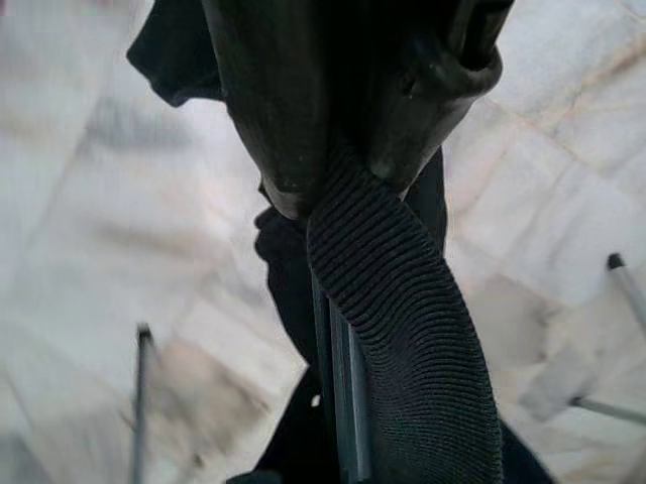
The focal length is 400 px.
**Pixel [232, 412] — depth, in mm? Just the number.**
1025

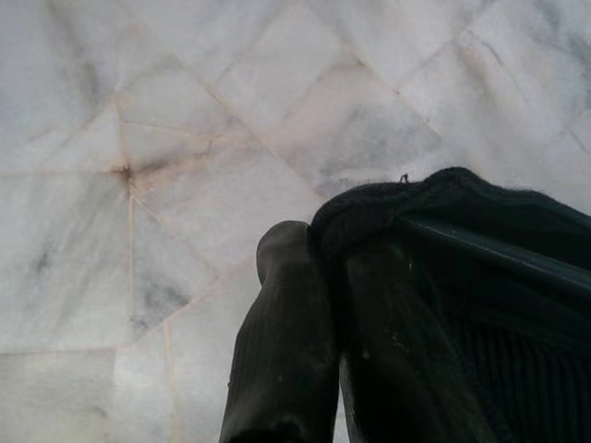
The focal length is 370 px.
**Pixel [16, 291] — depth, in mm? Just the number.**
664

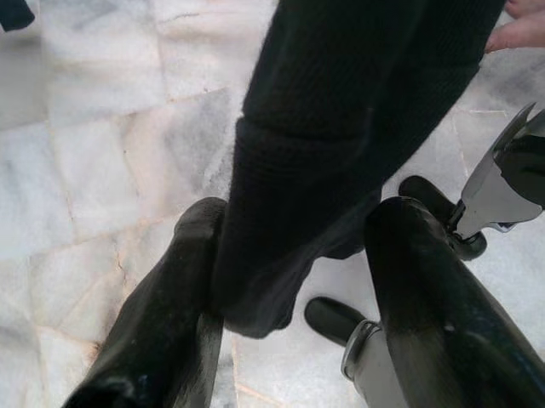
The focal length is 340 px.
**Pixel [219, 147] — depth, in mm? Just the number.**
732

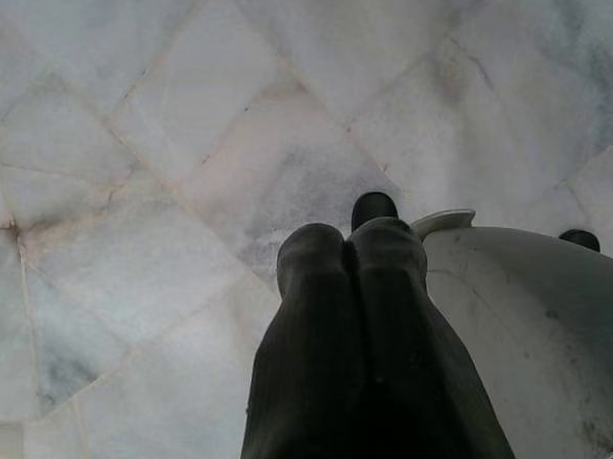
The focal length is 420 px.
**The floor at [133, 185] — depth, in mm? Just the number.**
629

